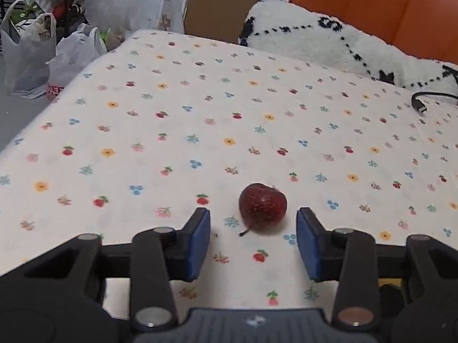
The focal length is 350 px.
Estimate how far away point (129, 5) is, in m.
1.240
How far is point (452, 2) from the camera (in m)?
0.631
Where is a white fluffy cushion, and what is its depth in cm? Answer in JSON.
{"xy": [280, 28], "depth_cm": 63.6}
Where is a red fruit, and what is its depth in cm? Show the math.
Position in the image: (262, 206)
Endpoints: (239, 209), (287, 206)
Apparent size = sqrt((287 - 239)**2 + (209 - 206)**2) = 48 px
Real size ~ 2.5 cm
Distance from the camera = focal length * real size / apparent size = 350 * 2.5 / 48 = 18.2 cm
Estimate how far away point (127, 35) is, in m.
1.303
